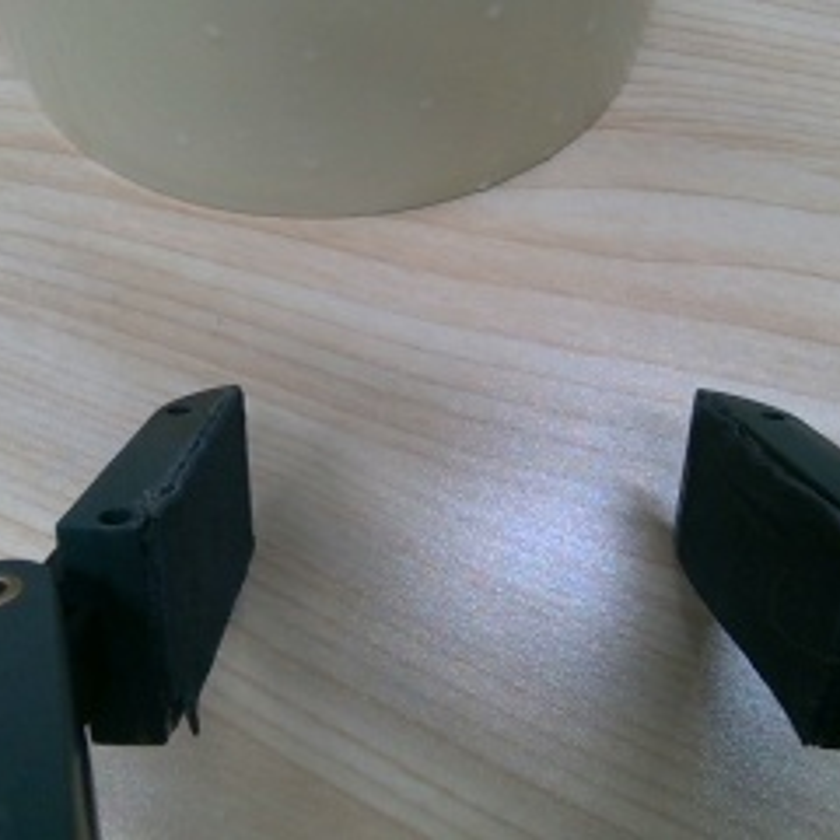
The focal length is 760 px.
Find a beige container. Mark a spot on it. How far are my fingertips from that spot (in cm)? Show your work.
Where the fingertips would meet: at (464, 464), depth ≈ 11.2 cm
Beige container: at (267, 106), depth ≈ 11.5 cm
Forward = object depth - fingertip depth = 11.5 - 11.2 = 0.3 cm
Right of the fingertips ≈ -2.9 cm
Down from the fingertips ≈ -5.4 cm
Straight-line distance = √(forward² + right² + down²) = √(0.3² + (-2.9)² + (-5.4)²) = 6.1 cm
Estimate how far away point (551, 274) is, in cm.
13.0
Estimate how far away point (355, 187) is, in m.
0.129
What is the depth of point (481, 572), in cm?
10.4
